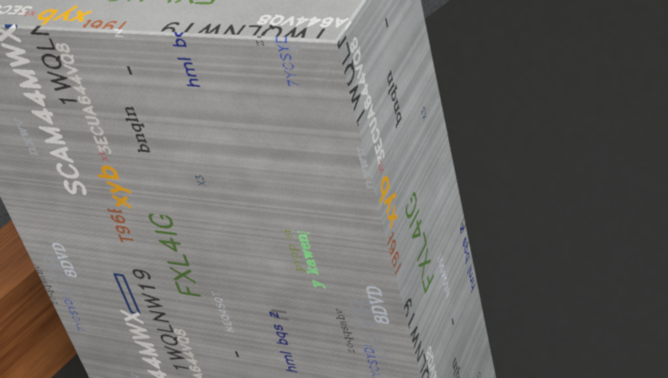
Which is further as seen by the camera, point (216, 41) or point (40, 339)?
point (40, 339)

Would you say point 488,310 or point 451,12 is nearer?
point 488,310

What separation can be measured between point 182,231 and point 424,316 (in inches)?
3.45

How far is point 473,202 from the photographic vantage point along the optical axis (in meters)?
0.617

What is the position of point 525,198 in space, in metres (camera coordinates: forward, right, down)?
(0.611, 0.093, 0.005)

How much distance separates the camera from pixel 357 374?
17.60 inches

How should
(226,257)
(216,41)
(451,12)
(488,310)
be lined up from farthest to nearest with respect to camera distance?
(451,12) → (488,310) → (226,257) → (216,41)

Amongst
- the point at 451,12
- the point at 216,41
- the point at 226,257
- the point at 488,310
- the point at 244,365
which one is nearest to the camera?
the point at 216,41

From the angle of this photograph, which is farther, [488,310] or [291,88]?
[488,310]

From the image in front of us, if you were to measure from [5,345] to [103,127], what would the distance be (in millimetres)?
185

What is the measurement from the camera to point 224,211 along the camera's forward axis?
417mm

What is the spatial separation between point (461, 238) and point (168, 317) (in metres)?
0.113

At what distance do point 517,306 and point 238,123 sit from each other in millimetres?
215

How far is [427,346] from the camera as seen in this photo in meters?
0.436

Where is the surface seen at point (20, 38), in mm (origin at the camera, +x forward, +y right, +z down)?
(400, -99, -48)

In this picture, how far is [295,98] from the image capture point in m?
0.370

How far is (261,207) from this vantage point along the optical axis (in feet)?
1.339

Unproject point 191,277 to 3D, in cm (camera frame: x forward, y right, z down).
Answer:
(44.8, -5.1, 3.1)

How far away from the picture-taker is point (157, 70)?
38.5 centimetres

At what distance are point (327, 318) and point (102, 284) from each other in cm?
9.4

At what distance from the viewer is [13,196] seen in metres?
0.458

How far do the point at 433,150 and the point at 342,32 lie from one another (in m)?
0.084

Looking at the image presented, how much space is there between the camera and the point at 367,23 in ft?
1.203
